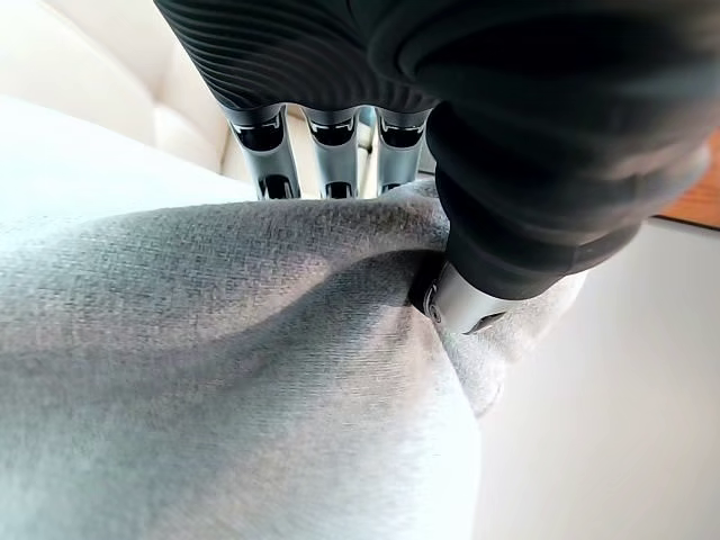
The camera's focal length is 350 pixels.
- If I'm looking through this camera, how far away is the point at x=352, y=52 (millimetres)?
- 71 mm.
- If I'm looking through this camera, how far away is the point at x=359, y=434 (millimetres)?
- 106 mm.
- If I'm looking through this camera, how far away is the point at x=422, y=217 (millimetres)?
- 87 mm.
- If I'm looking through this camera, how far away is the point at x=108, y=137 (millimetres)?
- 139 mm.
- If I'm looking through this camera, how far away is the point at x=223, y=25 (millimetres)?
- 69 mm.
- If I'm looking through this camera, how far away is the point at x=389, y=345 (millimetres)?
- 99 mm.
